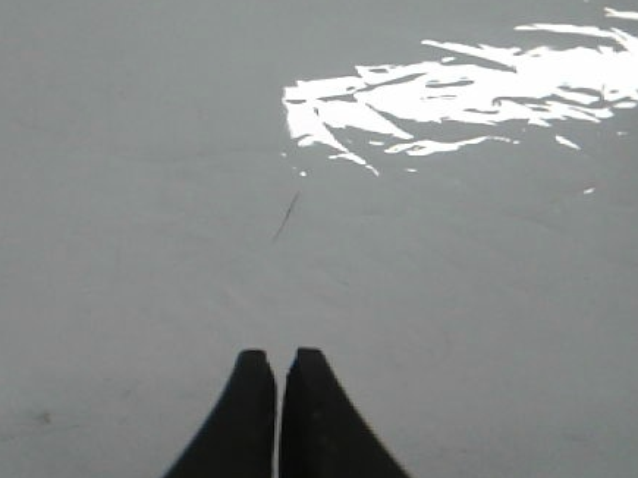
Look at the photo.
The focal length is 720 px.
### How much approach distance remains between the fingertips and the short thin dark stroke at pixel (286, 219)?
101 millimetres

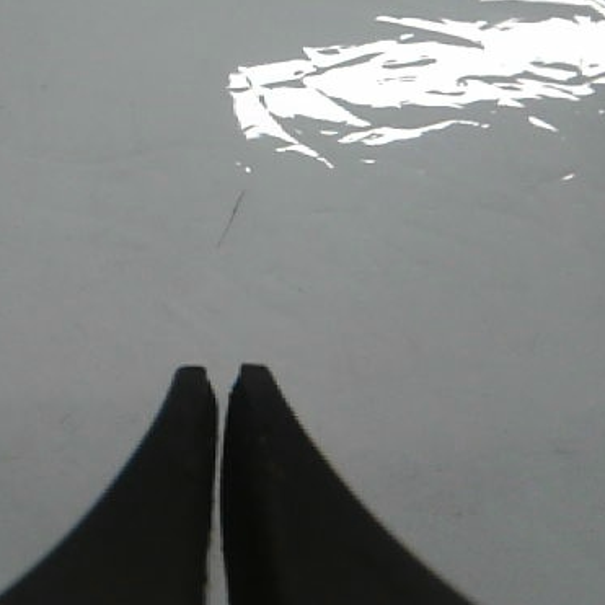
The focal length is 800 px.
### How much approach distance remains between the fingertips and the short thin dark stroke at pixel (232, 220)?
101 millimetres

